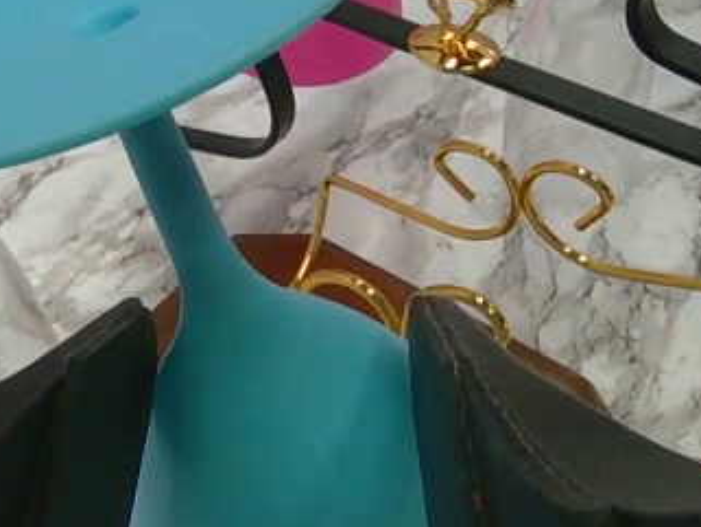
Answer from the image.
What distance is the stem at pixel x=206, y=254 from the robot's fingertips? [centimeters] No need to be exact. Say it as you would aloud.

three centimetres

